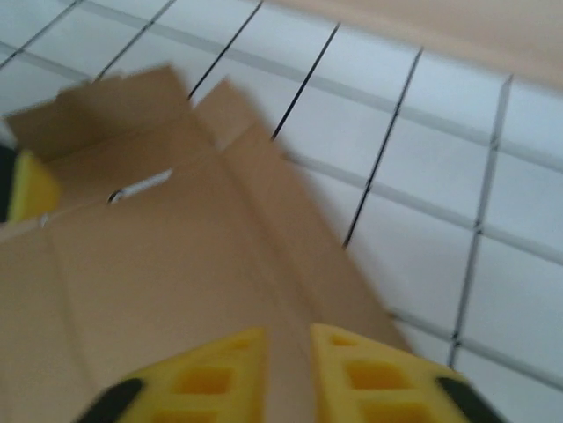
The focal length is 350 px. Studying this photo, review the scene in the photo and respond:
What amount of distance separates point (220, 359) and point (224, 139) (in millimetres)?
281

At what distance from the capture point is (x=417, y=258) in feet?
0.93

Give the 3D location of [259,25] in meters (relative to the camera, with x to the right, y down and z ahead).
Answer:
(-0.026, -0.224, 0.408)

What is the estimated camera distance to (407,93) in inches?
14.40

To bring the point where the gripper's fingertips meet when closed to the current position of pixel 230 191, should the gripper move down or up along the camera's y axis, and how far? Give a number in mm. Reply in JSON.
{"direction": "up", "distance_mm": 55}

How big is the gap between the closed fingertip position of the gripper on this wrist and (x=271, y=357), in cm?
16.6

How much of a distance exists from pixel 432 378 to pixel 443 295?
23.3 centimetres

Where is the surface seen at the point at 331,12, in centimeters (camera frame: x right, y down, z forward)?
(6.1, -24.8, 42.3)

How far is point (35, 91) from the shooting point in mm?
350

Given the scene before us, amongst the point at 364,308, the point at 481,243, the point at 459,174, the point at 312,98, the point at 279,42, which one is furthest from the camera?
the point at 279,42

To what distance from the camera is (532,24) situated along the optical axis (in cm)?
36.1

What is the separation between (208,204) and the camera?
0.979 feet

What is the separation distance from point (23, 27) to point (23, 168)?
34.0 centimetres

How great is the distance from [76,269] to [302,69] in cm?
29.2

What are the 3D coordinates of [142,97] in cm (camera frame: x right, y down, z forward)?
(-13.3, -11.3, 33.3)

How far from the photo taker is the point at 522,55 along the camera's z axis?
1.264 feet

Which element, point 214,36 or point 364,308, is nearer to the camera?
point 364,308

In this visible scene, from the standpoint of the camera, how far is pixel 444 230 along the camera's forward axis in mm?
295

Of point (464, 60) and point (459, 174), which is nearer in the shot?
point (459, 174)

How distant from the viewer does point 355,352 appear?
7.3cm

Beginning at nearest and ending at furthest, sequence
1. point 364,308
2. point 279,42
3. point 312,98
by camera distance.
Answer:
point 364,308
point 312,98
point 279,42

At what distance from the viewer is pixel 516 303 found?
0.27 meters

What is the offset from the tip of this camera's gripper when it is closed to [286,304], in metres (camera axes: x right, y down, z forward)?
(0.002, 0.033, 0.169)

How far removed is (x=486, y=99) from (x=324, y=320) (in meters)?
0.30

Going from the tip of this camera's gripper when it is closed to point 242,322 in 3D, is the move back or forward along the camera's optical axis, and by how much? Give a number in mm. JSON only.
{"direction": "forward", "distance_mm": 162}

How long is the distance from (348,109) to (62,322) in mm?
311

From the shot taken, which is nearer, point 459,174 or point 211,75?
point 459,174
